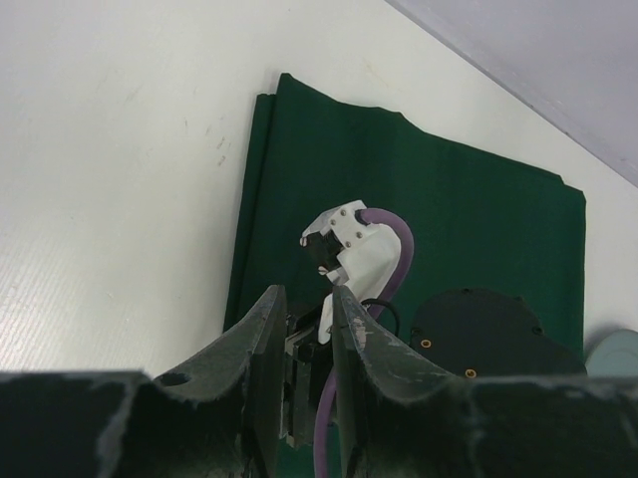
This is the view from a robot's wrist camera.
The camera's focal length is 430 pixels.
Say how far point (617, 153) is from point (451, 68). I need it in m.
It comes to 0.316 metres.
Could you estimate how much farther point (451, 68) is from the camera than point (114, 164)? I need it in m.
0.179 metres.
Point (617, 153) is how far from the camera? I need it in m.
About 0.635 metres from the camera.
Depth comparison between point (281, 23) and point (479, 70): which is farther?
Looks like point (479, 70).
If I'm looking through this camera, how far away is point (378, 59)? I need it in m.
Around 0.467 metres.
